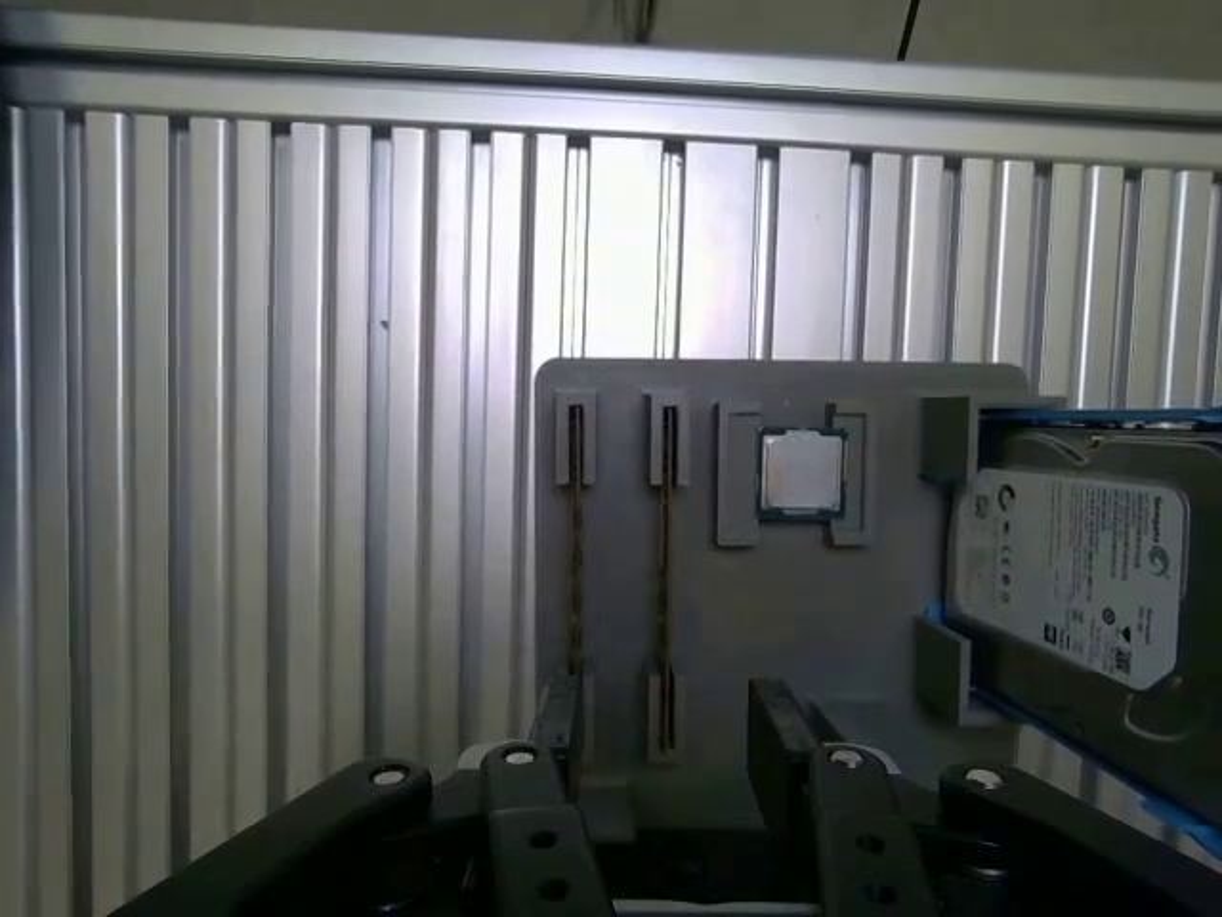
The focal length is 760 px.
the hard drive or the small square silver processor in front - the hard drive
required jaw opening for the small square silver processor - 1.3in
